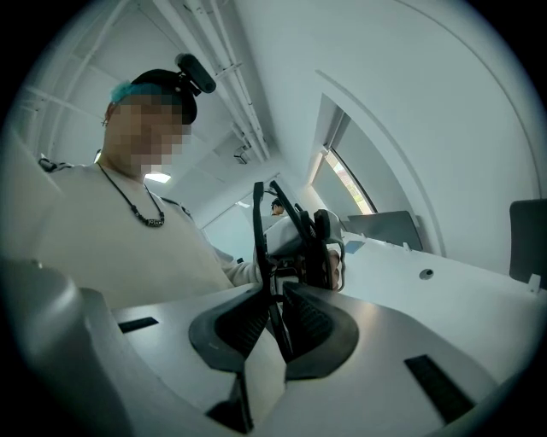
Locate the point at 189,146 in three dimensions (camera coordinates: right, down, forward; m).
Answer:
(-1.799, -1.509, 2.203)

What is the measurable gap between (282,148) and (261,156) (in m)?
0.54

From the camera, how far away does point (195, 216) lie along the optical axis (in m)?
3.03

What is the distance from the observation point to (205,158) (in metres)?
2.91

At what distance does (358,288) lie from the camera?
0.57 meters

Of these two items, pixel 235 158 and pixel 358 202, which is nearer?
pixel 358 202

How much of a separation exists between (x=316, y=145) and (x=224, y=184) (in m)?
2.41

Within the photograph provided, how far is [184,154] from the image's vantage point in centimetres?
231.3

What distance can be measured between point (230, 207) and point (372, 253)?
9.323ft

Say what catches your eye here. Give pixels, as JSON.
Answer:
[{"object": "glasses", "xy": [259, 229]}]

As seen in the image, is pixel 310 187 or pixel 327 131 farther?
pixel 310 187

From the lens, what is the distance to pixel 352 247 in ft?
3.57

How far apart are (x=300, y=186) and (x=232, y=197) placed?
63.04 inches

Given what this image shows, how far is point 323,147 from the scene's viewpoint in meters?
1.28

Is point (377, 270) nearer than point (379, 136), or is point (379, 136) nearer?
point (379, 136)

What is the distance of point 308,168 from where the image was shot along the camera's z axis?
5.880 feet

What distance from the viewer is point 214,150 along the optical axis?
2.86m

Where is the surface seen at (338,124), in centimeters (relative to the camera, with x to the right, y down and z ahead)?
(51.6, -76.2, 84.3)
